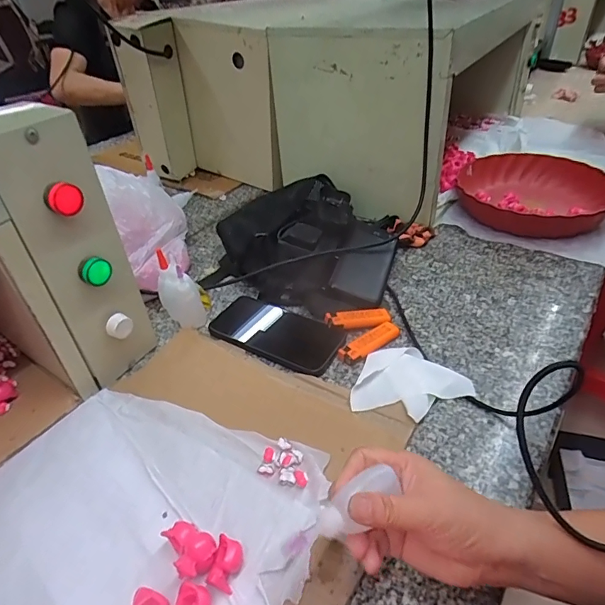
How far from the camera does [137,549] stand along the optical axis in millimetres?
345

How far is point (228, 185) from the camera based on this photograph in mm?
925

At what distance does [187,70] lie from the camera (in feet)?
2.795

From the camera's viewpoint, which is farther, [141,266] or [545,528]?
[141,266]

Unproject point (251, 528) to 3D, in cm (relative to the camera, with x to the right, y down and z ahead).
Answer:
(-4.1, 18.2, 35.4)

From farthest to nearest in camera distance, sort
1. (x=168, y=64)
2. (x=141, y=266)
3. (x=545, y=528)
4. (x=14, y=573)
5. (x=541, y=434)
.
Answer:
(x=168, y=64) → (x=141, y=266) → (x=541, y=434) → (x=14, y=573) → (x=545, y=528)

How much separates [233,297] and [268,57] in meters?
0.417

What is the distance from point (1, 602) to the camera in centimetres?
31.8

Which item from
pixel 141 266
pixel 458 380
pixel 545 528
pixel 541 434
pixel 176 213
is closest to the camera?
pixel 545 528

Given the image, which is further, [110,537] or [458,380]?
[458,380]

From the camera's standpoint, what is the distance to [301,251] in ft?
2.008

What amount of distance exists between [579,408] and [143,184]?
1.208 meters

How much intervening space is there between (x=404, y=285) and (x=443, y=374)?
179mm

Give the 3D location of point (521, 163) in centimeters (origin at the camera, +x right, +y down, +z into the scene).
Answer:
(41.1, -26.2, 82.9)

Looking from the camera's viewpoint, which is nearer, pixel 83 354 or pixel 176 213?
pixel 83 354

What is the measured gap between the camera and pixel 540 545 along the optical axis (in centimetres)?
29.1

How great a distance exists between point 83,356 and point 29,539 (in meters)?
0.173

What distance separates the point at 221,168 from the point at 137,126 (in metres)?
0.188

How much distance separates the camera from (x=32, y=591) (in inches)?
12.78

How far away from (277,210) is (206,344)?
0.844ft

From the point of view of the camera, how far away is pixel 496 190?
0.836m

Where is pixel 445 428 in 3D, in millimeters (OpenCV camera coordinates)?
(141, 125, 434)

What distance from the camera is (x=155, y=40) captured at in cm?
79.3
